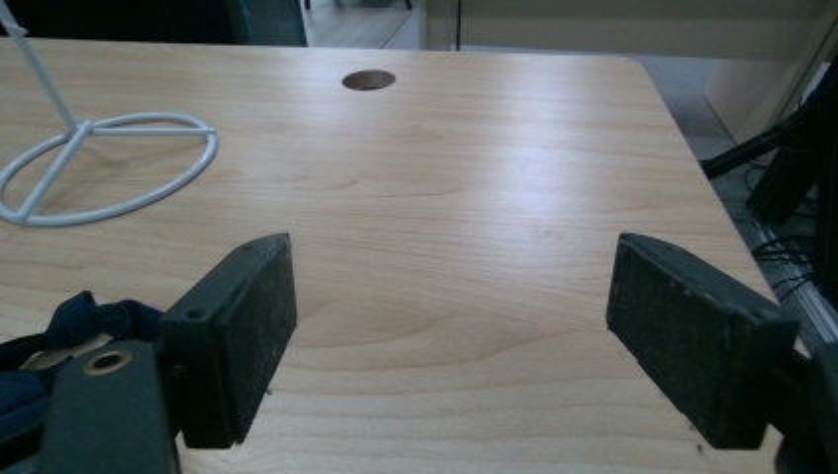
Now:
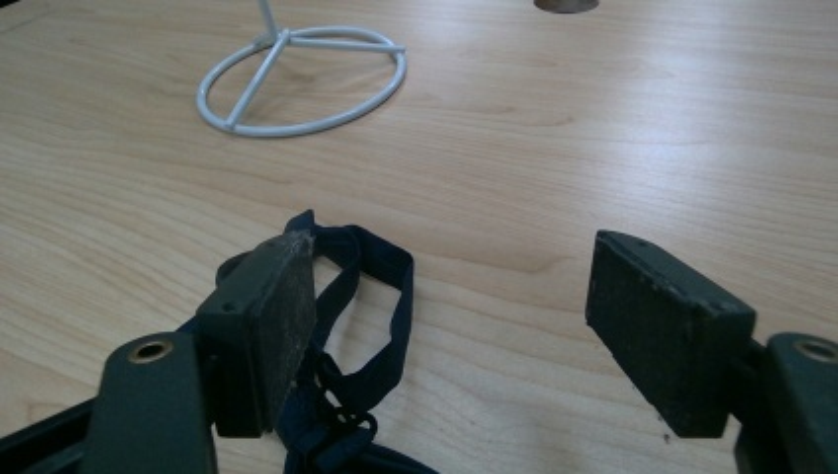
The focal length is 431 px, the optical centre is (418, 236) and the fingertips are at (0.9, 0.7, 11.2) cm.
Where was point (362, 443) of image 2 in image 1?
out of view
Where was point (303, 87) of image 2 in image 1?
[113, 173]
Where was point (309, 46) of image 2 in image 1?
[116, 134]
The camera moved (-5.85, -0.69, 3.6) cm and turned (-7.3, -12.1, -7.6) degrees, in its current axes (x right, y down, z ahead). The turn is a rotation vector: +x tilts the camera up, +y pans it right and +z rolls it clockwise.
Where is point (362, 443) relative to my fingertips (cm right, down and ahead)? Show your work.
Same point in image 1: out of view, so can't triangulate
Depth by eye: about 10.5 cm
Right of the camera = (x - centre x) * depth / focal length = (362 - 418) * 10.5 / 431 = -1.4 cm
Down from the camera = (y - centre y) * depth / focal length = (443 - 236) * 10.5 / 431 = 5.0 cm
Offset = (right, down, depth) - fingertips = (-1.4, 5.0, 10.5) - (0.9, 0.7, 11.2) = (-2.3, 4.3, -0.7) cm
Between the fingers? no
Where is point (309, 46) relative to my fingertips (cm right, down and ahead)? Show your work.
Same point in image 1: (116, 134)
Lens distortion: small
Without the rotation = (116, 134) rotated by (7.3, 12.1, 7.6) degrees = (244, 58)
Parallax in x = 244 - 309 = -65 px
Pixels from centre = 244 - 418 = -174 px
Depth = (focal length * move right - pixels from centre * move ahead) / parallax = (431 * (-5.85) - (-174) * 3.6) / (-65) = (-2521.35 - (-626.4)) / (-65) = -1894.95 / (-65) = 29.2 cm
Right of the camera = (x - centre x) * depth / focal length = (309 - 418) * 29.2 / 431 = -7.4 cm
Down from the camera = (y - centre y) * depth / focal length = (46 - 236) * 29.2 / 431 = -12.9 cm
Offset = (right, down, depth) - fingertips = (-7.4, -12.9, 29.2) - (0.9, 0.7, 11.2) = (-8.3, -13.6, 18.0) cm
Between the fingers? no
